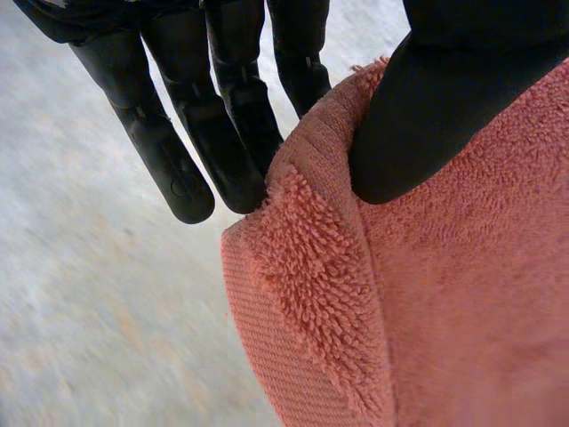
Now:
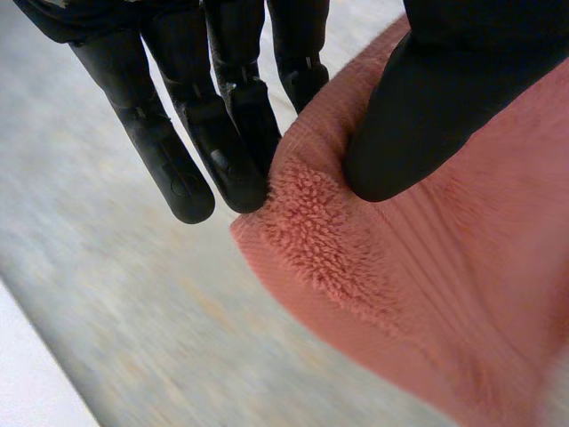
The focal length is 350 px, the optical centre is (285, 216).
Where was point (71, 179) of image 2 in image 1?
[36, 162]
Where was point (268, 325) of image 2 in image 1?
[170, 355]
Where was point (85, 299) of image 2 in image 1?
[11, 281]
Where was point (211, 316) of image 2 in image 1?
[123, 332]
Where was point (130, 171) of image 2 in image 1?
[95, 174]
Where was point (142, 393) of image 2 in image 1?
[35, 386]
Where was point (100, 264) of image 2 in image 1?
[36, 253]
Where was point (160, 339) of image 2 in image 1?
[70, 340]
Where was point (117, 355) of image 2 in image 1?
[24, 344]
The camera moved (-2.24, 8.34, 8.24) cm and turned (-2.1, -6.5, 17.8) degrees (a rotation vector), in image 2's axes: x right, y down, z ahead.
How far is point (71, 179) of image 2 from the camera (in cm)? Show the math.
Same point in image 1: (36, 162)
Lens distortion: small
Corrected for the turn = (36, 162) rotated by (2.1, 6.5, -17.8) degrees = (85, 221)
Shift in y = 221 − 179 = 42 px
Pixels from centre = 221 − 216 = 5 px
Depth = (focal length × move down − pixels from centre × move ahead) / shift = (350 × 8.34 − 5 × 8.24) / 42 = (2919 − 41.2) / 42 = 2877.8 / 42 = 68.5 cm
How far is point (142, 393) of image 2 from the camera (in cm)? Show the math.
Same point in image 1: (35, 386)
Lens distortion: small
Corrected for the turn = (35, 386) rotated by (2.1, 6.5, -17.8) degrees = (149, 418)
Shift in y = 418 − 393 = 25 px
Pixels from centre = 418 − 216 = 202 px
Depth = (focal length × move down − pixels from centre × move ahead) / shift = (350 × 8.34 − 202 × 8.24) / 25 = (2919 − 1664.48) / 25 = 1254.52 / 25 = 50.2 cm
